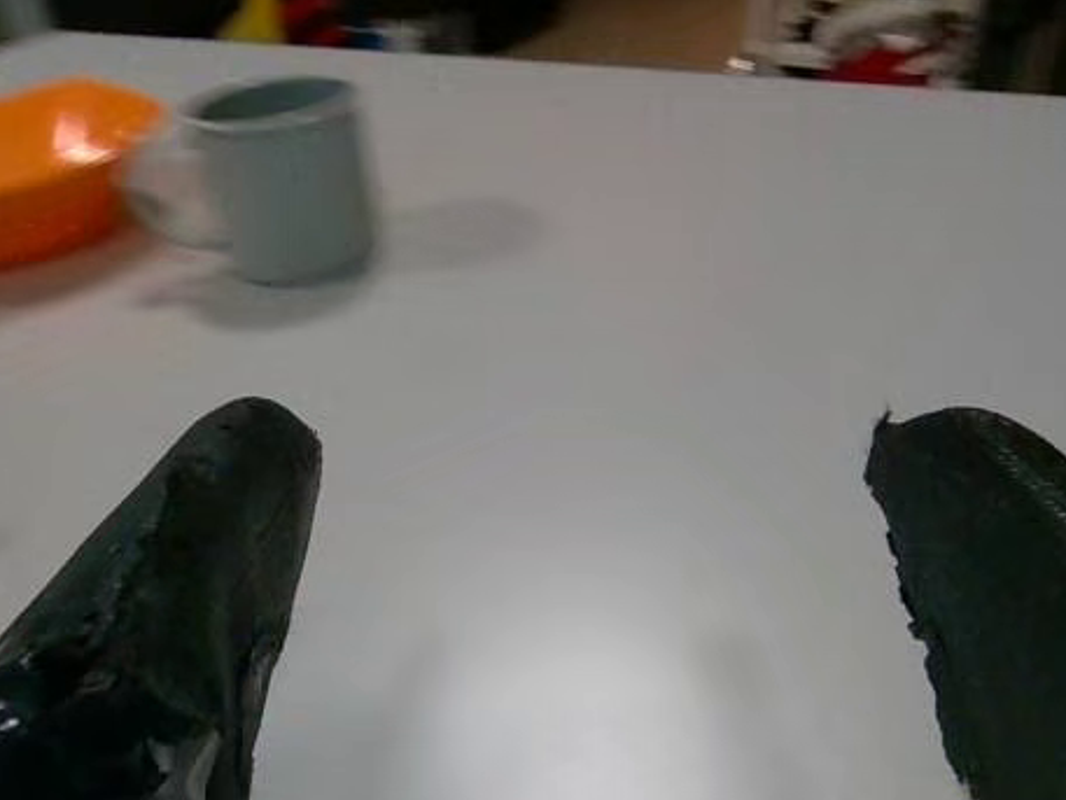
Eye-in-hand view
Q: how wide would u say the mug at (x=255, y=173) is
(in millimeters)
A: roughly 95 mm
